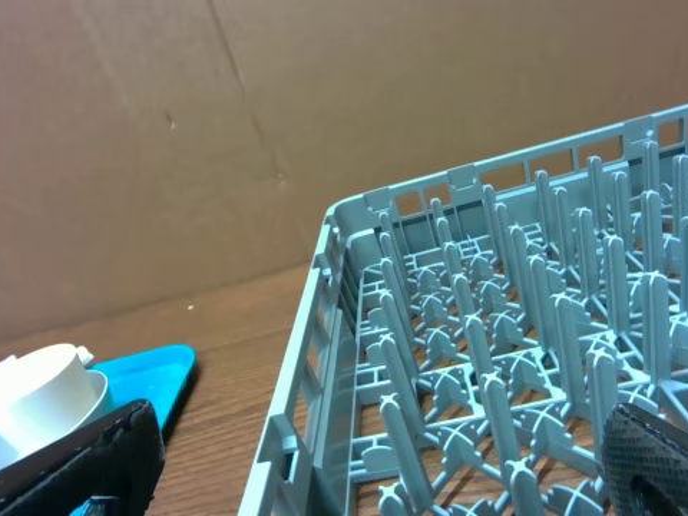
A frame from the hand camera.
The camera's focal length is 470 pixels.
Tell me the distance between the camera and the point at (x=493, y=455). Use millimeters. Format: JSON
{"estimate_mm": 285}
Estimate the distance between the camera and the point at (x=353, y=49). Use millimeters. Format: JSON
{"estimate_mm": 527}
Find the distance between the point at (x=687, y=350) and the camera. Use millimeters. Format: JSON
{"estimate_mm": 287}
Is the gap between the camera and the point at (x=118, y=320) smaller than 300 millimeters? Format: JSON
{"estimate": false}
